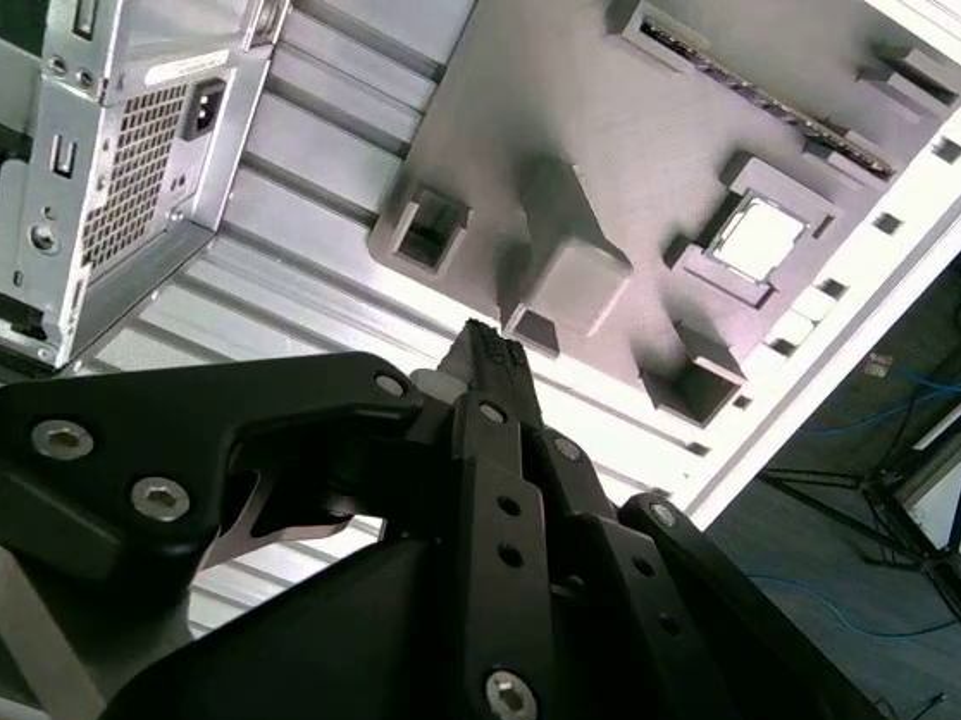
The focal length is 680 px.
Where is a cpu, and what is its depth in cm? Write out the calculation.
Location: (760, 233)
Edges: (728, 217), (782, 258)
Size in pixels = √((782 − 728)² + (258 − 217)²) = 68 px
True size ≈ 3.5 cm
Depth = focal length × true size ÷ size in pixels = 680 × 3.5 ÷ 68 = 35.0 cm
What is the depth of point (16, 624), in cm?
7.4
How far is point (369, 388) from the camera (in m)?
0.112
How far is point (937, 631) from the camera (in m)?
1.680
